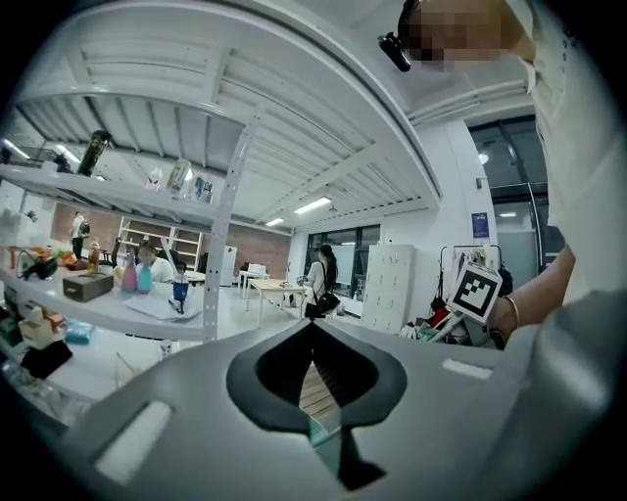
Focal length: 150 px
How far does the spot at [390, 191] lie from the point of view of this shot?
about 2760 millimeters

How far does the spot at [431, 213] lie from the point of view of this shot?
about 2607 millimeters

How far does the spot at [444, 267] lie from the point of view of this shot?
about 2164 millimeters

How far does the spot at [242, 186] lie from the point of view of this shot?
about 3122 millimeters

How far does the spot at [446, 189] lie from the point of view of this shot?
about 2371 millimeters

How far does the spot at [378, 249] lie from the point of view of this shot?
about 3066 millimeters

